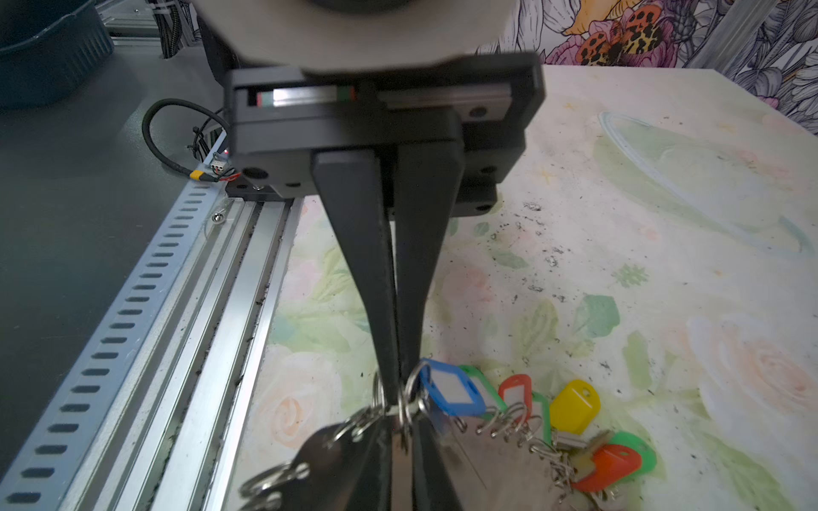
Measured end to end, the yellow tag @ (575,407) is approximately 0.037 m.
Comparing the yellow tag @ (575,407) with the dark blue bin @ (64,38), the nearer to the camera is the yellow tag.
